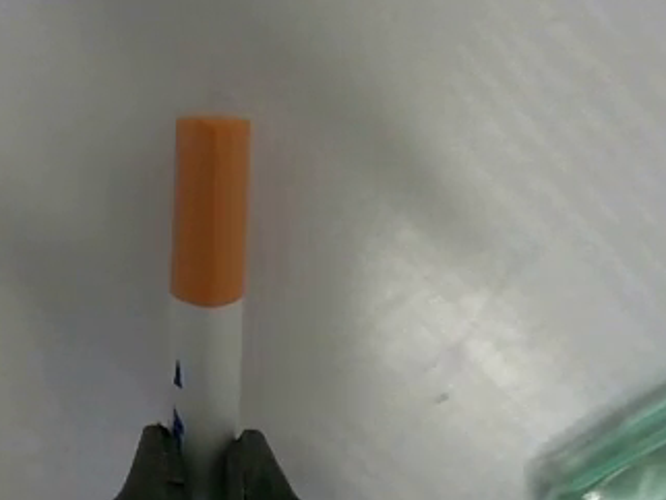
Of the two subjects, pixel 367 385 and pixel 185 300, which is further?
pixel 367 385

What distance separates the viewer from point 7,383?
152mm

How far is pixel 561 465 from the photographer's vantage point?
16.3cm

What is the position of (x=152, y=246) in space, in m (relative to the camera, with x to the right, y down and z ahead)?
(-0.034, -0.001, 0.150)

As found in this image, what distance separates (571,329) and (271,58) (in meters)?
0.075

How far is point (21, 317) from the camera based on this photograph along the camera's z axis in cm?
15.0

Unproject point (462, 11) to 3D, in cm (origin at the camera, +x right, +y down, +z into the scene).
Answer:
(2.1, -4.0, 14.7)

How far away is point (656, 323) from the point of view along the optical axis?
15.9 centimetres

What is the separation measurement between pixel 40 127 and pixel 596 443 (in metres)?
0.121

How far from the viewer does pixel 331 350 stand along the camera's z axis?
0.511 ft

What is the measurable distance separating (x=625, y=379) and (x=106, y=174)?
105 mm

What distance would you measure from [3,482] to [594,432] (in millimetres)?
118

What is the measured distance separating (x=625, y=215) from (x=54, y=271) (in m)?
0.105

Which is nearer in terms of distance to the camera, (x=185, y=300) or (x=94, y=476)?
(x=185, y=300)

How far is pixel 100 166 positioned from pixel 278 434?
0.062m

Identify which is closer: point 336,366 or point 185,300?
point 185,300

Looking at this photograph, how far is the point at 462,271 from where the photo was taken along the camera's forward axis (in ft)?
0.508

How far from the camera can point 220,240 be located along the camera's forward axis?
13.3 cm

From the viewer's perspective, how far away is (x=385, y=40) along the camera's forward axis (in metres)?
0.147

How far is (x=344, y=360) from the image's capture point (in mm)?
156

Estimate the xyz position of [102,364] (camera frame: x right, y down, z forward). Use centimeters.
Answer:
(-4.5, 2.2, 15.3)
